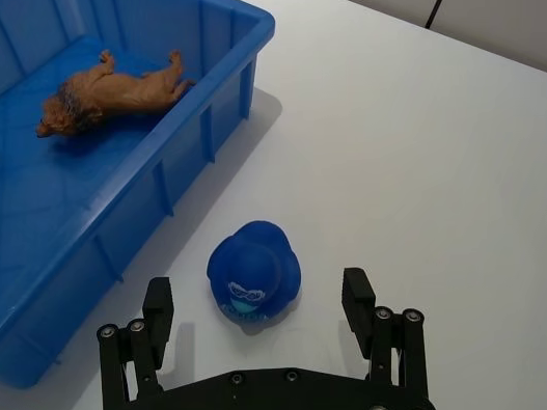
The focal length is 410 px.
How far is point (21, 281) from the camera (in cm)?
14.3
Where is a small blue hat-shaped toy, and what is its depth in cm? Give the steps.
Position in the image: (253, 274)
Opposite edges: (233, 234), (274, 316)
Apparent size = √((274 - 233)² + (316 - 234)²) = 92 px
Actual size ≈ 4.4 cm
Distance from the camera = focal length × actual size / apparent size = 410 × 4.4 / 92 = 19.6 cm
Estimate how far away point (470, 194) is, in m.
0.262
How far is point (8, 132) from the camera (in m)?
0.267
